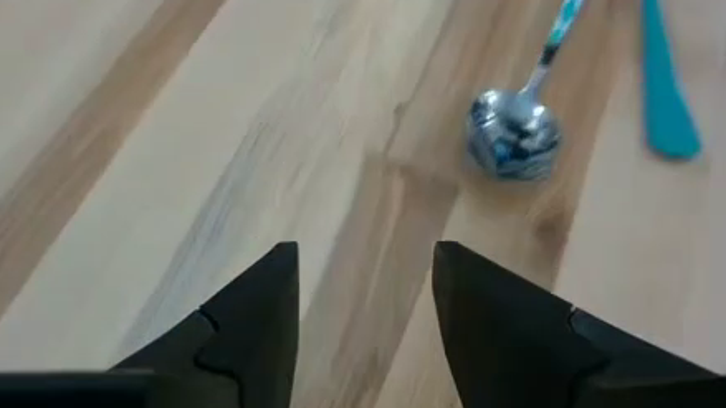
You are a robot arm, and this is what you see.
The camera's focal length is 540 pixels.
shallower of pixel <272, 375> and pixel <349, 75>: pixel <272, 375>
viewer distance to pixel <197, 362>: 6.0 cm
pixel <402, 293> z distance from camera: 19.6 cm
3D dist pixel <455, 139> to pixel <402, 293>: 6.8 cm
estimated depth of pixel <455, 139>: 22.2 cm
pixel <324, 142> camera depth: 21.7 cm
